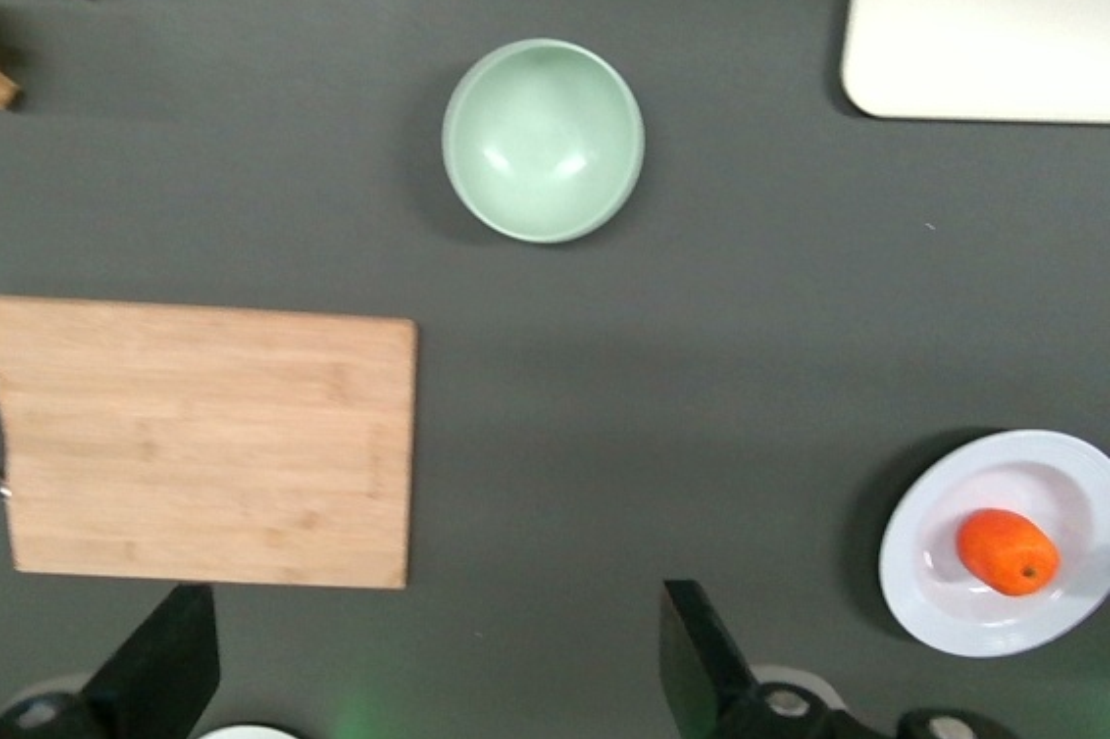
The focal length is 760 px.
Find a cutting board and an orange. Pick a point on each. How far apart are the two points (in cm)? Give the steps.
Cutting board: at (189, 443), depth ≈ 61.8 cm
Orange: at (1007, 551), depth ≈ 62.9 cm
Gap in the image plane ≈ 68.3 cm
Depth gap = 62.9 - 61.8 = 1.1 cm
Distance = √(gap in the image plane² + depth gap²) = √(68.3² + 1.1²) = 68.3 cm
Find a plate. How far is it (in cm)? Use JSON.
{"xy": [1038, 473], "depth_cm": 64.8}
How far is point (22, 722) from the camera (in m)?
0.103
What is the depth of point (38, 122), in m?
0.561
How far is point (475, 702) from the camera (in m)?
0.712
